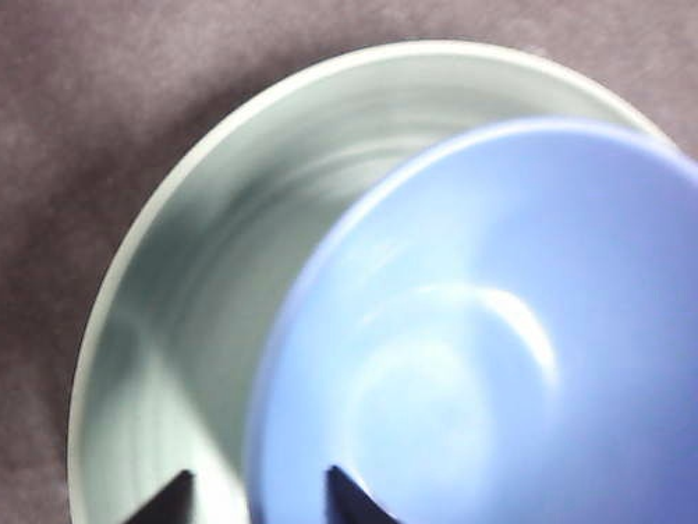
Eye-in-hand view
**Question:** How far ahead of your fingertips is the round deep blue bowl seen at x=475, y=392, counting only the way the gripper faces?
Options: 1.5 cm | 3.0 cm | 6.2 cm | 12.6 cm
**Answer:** 6.2 cm

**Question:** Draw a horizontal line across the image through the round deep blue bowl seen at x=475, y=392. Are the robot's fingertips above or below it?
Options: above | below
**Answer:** below

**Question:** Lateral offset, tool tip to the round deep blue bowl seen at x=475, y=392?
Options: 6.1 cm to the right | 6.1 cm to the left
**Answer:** 6.1 cm to the right

